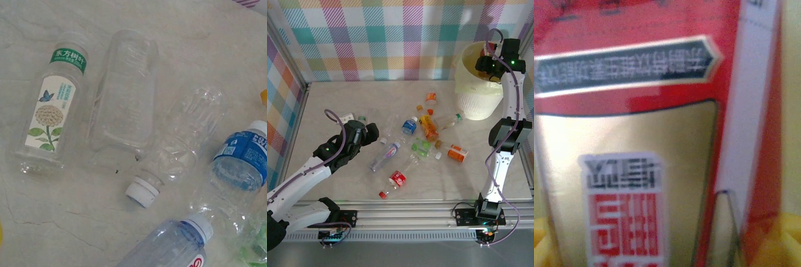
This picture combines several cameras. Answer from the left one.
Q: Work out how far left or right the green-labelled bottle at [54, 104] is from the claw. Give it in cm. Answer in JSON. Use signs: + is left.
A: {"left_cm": 7.3}
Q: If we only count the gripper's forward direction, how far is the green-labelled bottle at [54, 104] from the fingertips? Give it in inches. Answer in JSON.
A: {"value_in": 6.4}
